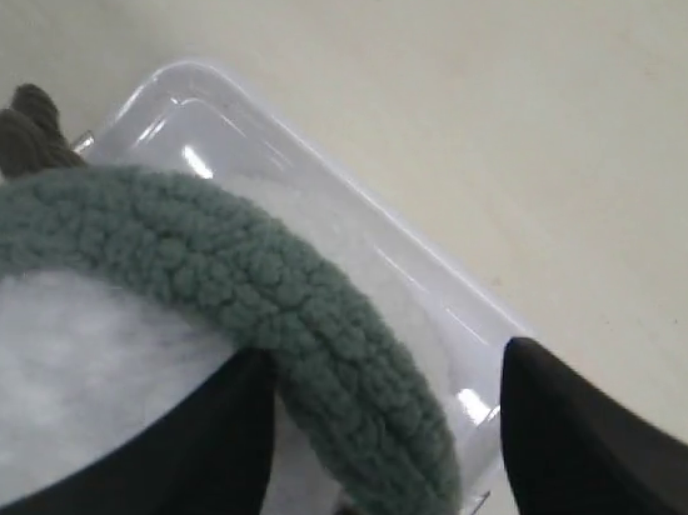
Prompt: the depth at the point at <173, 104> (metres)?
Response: 0.327 m

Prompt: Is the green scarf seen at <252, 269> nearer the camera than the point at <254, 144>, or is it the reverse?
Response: The green scarf seen at <252, 269>

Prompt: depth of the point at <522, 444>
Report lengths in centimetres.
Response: 10.4 cm

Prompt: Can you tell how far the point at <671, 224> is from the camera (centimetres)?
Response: 31.6 cm

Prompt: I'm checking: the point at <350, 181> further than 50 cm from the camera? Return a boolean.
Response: False

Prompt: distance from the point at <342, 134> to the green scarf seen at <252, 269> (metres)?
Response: 0.219 m

